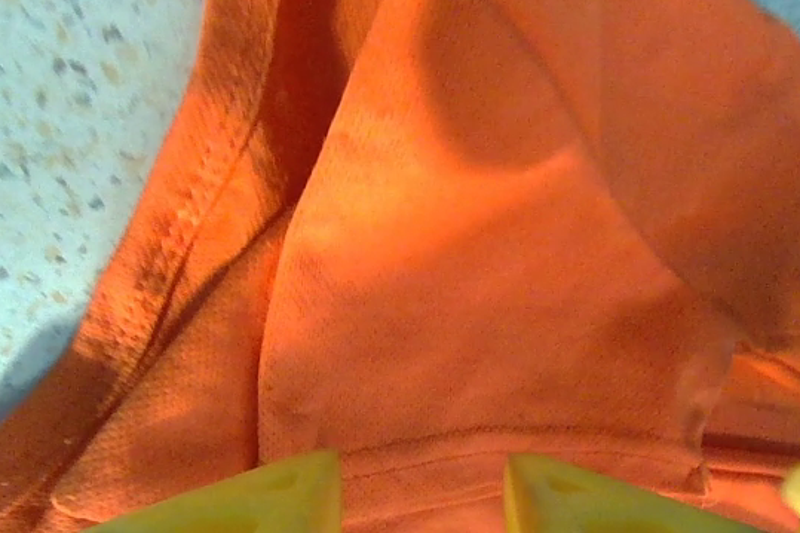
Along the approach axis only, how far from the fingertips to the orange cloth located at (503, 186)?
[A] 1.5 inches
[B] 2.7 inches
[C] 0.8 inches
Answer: B
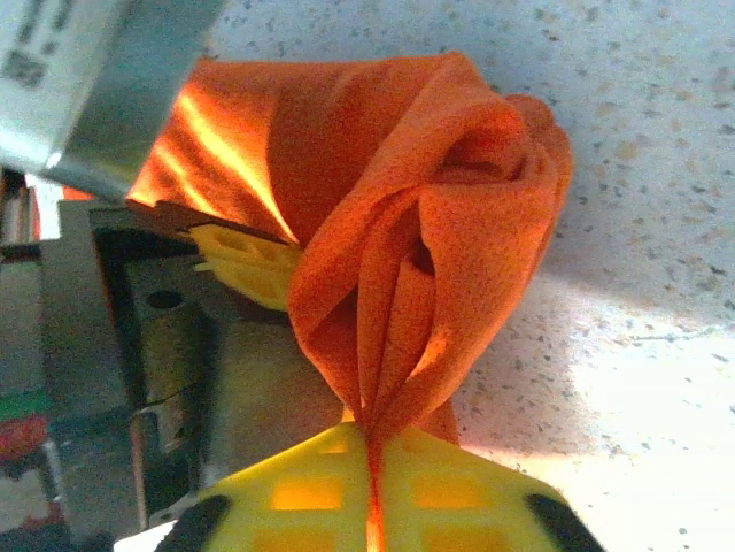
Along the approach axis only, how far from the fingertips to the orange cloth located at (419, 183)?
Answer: 0.5 inches.
